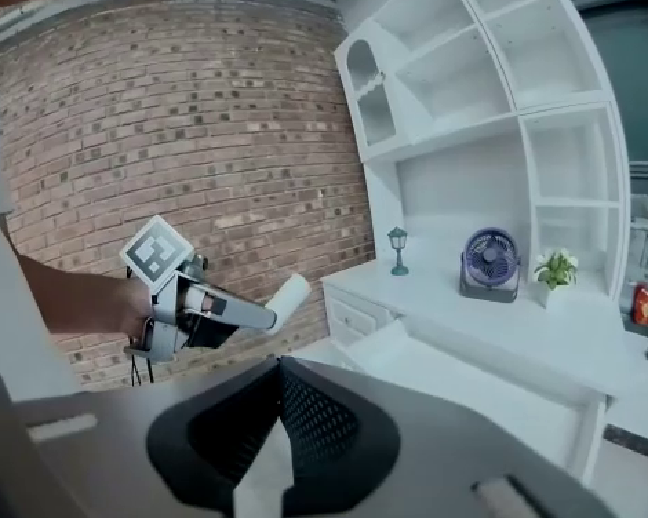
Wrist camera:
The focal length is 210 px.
(1) Depth to the cylinder near x=291, y=294, please. In centimetres, please.
Solution: approx. 26.3 cm
(2) Find the distance between the spot at pixel x=352, y=192 and the camera. In centimetres, please.
Solution: approx. 115.9 cm
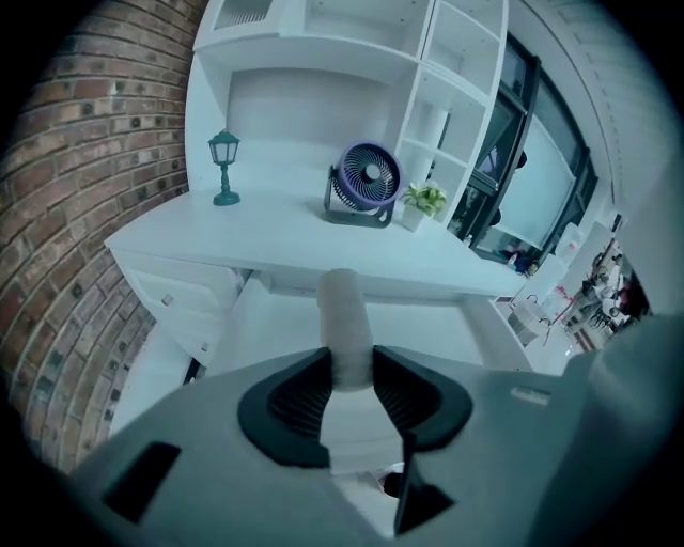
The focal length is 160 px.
(3) Depth to the small white cylinder near x=344, y=322, please. In centimetres, please.
Solution: approx. 10.3 cm
(4) Find the distance between the spot at pixel x=348, y=197 and the camera. In centimetres, please.
Solution: approx. 32.2 cm
